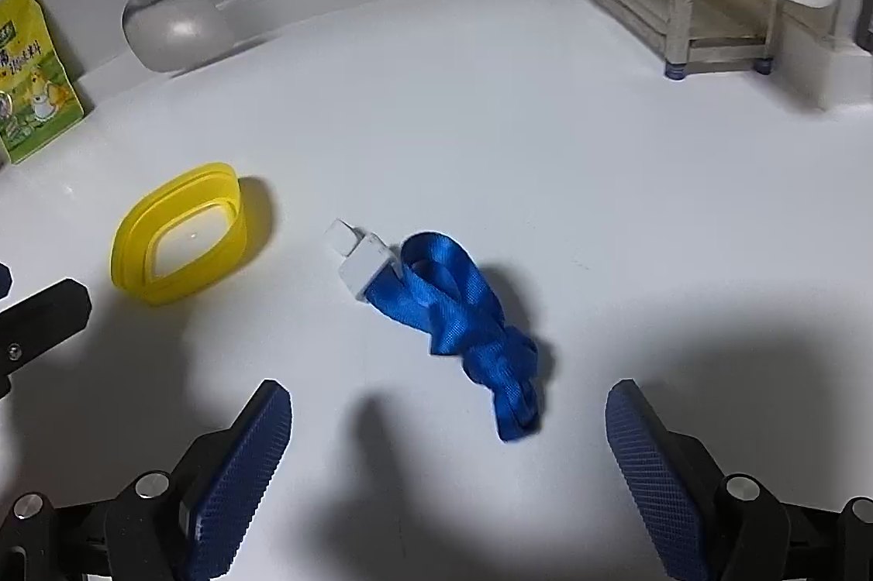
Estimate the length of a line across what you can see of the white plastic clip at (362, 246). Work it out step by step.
Actual span ≈ 1.8 cm
Opposite edges: (339, 267), (375, 235)
Span in pixels = √((375 − 339)² + (267 − 235)²) = 48 px
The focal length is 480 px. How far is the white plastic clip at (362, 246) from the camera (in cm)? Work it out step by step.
Distance from the camera = focal length × actual span ÷ span in pixels = 480 × 1.8 ÷ 48 = 18.0 cm
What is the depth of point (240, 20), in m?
0.359
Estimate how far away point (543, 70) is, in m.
0.252
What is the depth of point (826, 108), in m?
0.202
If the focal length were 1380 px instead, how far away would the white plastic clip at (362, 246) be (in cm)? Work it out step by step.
Distance from the camera = focal length × actual span ÷ span in pixels = 1380 × 1.8 ÷ 48 = 51.8 cm
